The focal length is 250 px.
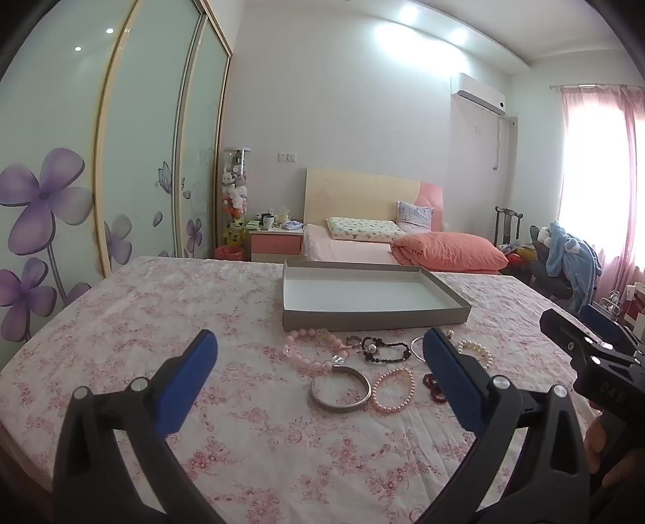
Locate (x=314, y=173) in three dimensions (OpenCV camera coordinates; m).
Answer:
(-0.068, -0.848, 2.241)

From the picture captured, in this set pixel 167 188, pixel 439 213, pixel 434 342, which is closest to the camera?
pixel 434 342

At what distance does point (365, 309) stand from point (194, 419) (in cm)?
31.5

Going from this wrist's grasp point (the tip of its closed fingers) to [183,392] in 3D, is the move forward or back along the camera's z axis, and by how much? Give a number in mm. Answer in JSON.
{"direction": "back", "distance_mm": 63}

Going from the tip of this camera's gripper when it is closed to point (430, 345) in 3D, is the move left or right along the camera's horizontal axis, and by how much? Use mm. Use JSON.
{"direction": "right", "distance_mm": 49}

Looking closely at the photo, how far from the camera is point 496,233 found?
2226mm

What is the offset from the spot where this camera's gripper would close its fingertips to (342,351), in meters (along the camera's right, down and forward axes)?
(0.027, 0.078, 0.170)

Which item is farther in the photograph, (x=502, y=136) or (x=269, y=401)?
(x=502, y=136)

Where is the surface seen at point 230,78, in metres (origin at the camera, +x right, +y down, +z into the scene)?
(-0.912, -1.842, 1.849)

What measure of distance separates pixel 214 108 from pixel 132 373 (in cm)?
231.7

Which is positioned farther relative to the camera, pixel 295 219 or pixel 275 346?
pixel 295 219

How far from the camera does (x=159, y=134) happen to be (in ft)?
3.463

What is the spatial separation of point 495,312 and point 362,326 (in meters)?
0.321

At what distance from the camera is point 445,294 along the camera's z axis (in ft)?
1.518

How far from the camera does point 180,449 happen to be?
14.3 cm

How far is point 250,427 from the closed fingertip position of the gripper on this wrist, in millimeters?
146

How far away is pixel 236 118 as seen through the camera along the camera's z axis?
6.613 feet

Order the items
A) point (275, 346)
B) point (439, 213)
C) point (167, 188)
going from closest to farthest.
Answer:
point (275, 346)
point (167, 188)
point (439, 213)

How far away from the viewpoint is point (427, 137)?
7.425ft

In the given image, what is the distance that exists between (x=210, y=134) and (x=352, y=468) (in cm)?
236.3

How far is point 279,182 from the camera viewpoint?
7.505 feet

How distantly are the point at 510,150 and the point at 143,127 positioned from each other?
150.50 inches

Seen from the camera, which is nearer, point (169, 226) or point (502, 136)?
point (169, 226)

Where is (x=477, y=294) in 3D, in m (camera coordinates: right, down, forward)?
(0.378, 0.078, 0.512)

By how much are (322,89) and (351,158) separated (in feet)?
2.555

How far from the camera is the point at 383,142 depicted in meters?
2.252

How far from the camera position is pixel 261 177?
7.372ft
